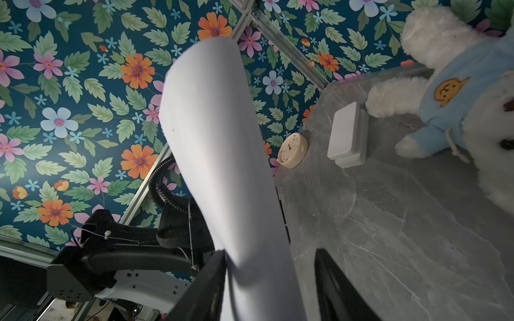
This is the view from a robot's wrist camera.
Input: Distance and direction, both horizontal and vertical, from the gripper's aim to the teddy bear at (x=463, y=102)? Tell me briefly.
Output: Move the gripper 24.6 cm to the right and 4.4 cm up.
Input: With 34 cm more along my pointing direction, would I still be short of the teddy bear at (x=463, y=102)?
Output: Nope.
